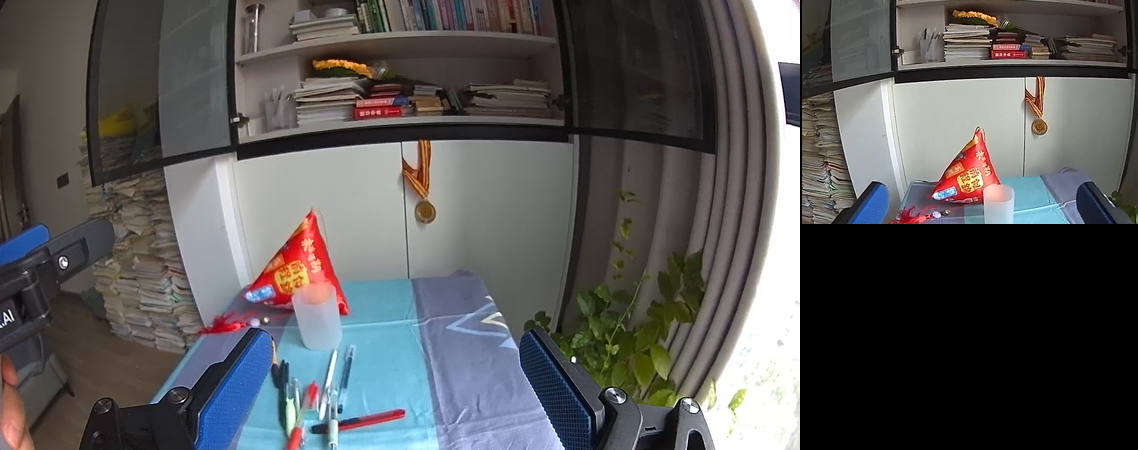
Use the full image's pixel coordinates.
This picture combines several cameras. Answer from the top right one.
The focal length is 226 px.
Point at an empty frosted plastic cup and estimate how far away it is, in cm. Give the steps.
Position in the image: (999, 208)
Opposite edges: (983, 208), (1014, 208)
Size in the image = 1014 - 983 = 31 px
True size ≈ 6.6 cm
Depth = focal length × true size / size in the image = 226 × 6.6 / 31 = 48.1 cm
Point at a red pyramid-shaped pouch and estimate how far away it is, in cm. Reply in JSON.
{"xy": [970, 173], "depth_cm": 54.5}
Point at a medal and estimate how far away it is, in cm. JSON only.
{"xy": [1038, 125], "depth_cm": 88.2}
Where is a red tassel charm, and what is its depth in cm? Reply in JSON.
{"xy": [914, 217], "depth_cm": 51.4}
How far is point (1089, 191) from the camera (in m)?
0.096
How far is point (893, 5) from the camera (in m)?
0.754
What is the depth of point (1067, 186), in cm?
63.9
